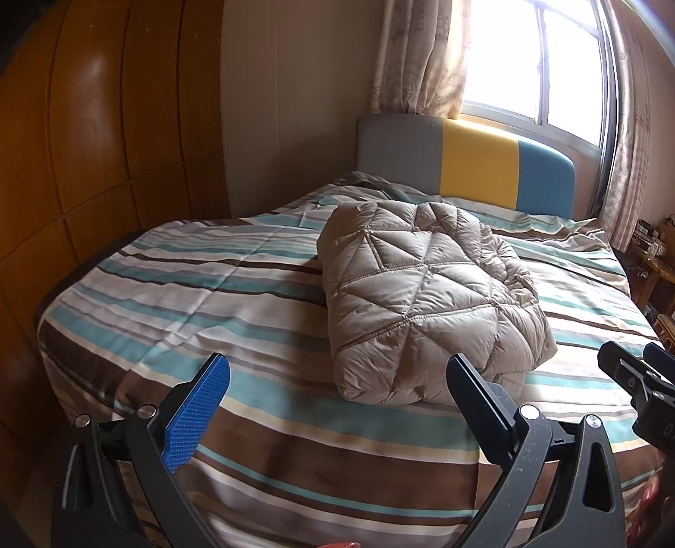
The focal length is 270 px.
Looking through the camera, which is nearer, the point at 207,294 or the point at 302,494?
the point at 302,494

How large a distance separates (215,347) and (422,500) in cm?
30.7

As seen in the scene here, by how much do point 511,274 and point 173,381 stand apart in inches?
18.51

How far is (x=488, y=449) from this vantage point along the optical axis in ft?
0.208

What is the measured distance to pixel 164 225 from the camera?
70.4cm

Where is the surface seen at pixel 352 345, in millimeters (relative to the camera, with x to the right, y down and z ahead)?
(15, 70, 254)

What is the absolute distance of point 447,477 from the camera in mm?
183

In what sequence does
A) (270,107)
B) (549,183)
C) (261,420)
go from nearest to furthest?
(261,420) < (549,183) < (270,107)

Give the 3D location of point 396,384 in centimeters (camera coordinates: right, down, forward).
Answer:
(5.4, 10.2, 22.8)

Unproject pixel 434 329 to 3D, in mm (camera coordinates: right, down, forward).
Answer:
(90, 51, 234)

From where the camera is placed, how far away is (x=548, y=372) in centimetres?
27.4

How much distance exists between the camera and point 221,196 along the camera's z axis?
65.16 inches

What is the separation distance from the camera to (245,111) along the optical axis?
54.43 inches

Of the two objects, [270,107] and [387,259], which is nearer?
[387,259]

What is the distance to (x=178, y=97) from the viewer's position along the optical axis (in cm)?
102.5

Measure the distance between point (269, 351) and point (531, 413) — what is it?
1.019 ft

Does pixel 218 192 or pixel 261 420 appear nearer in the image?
pixel 261 420

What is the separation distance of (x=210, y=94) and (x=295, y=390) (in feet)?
5.746

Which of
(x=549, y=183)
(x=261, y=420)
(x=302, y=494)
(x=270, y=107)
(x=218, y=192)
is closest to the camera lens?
(x=302, y=494)

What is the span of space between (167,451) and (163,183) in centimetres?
147.3

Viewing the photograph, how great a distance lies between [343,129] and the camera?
1.323 meters

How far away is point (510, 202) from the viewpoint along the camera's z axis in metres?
0.992

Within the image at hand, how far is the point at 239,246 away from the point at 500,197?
107.4 centimetres
